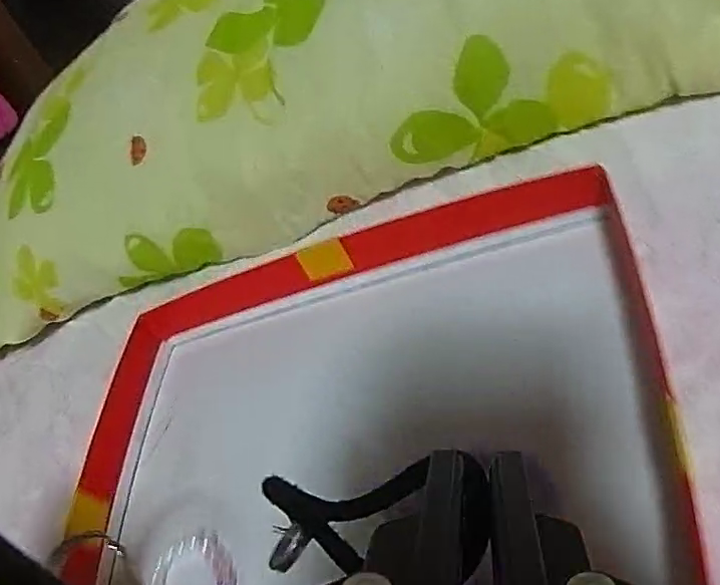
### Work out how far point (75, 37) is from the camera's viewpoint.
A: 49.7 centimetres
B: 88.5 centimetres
B

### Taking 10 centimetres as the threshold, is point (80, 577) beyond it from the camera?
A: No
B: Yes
B

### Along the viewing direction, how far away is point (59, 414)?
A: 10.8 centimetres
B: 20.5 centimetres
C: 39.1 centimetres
C

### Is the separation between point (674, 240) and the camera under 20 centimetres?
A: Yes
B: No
B

